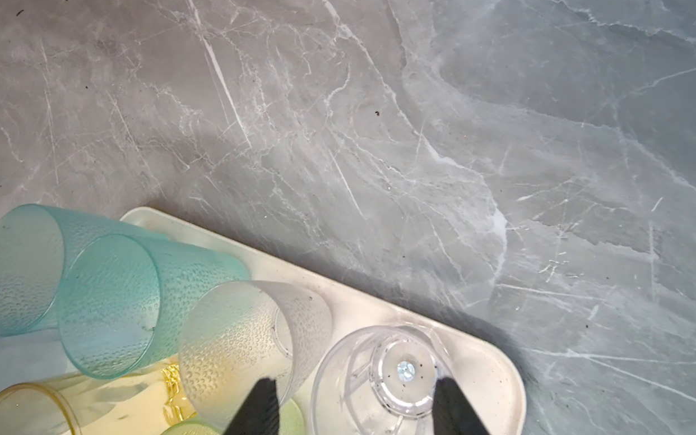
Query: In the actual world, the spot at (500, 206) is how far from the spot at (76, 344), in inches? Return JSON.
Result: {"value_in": 11.7}
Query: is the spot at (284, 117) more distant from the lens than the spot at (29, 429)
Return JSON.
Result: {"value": true}
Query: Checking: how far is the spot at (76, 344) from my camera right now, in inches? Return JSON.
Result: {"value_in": 9.6}
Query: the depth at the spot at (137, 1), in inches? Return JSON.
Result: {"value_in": 16.8}
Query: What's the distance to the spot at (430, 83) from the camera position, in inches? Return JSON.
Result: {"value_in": 12.4}
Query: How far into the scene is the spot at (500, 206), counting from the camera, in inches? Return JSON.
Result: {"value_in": 11.3}
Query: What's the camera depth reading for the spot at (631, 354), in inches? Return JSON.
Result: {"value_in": 10.0}
